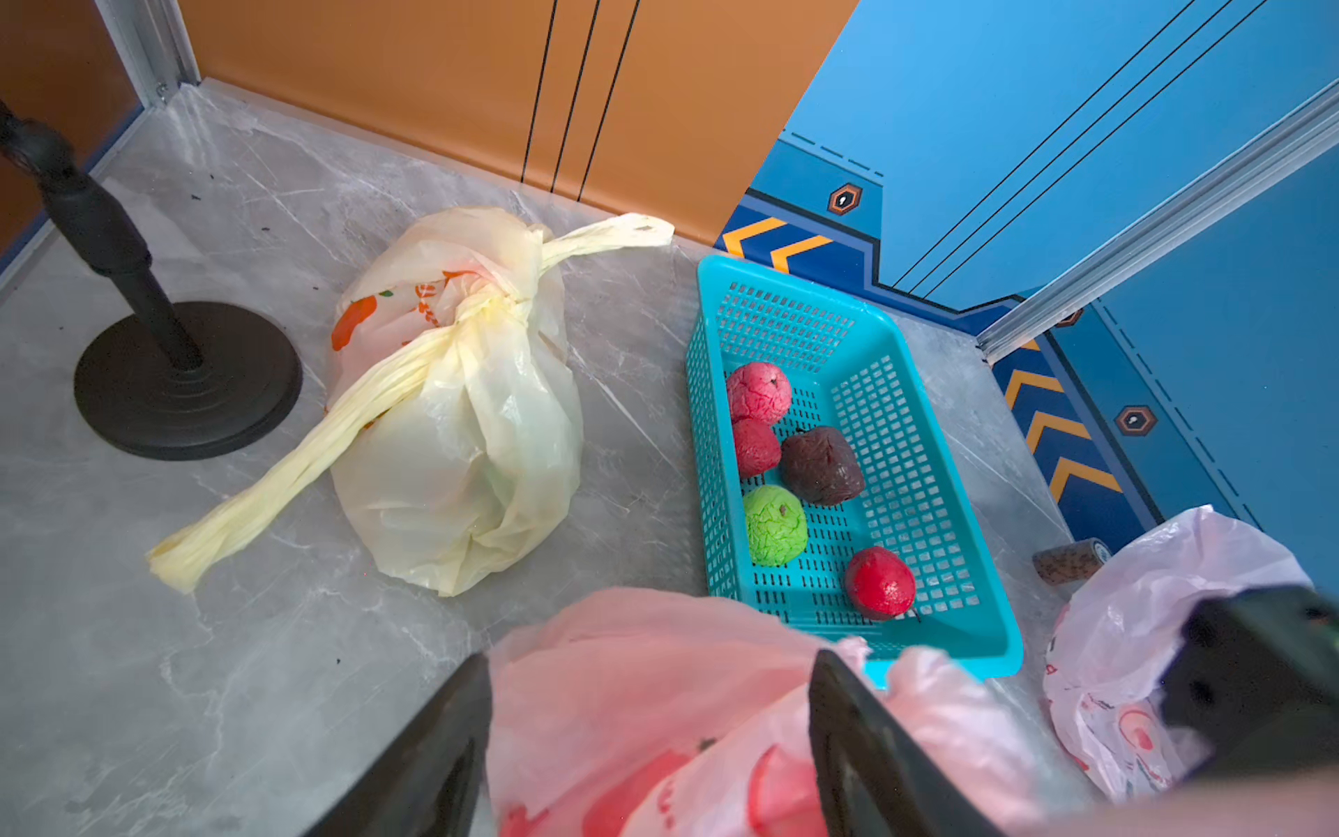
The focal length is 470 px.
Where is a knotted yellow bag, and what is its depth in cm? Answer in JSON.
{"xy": [463, 434], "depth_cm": 27.0}
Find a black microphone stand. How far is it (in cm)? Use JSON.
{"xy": [184, 381], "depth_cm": 30.9}
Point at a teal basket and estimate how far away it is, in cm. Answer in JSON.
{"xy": [785, 285], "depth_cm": 48.5}
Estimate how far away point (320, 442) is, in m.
0.21
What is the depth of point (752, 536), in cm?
39.3
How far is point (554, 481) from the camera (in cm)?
30.2
